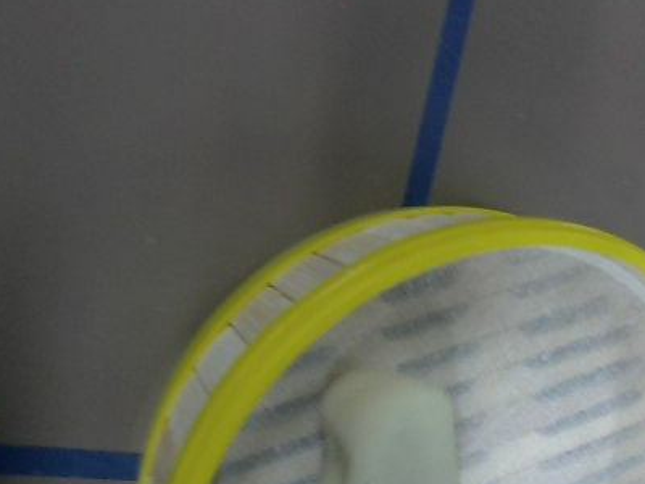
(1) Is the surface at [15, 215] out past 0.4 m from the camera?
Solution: Nope
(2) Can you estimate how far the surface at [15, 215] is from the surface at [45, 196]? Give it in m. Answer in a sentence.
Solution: It comes to 0.011 m.
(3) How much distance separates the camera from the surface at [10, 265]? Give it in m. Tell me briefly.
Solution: About 0.233 m from the camera.
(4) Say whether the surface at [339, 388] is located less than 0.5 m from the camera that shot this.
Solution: Yep
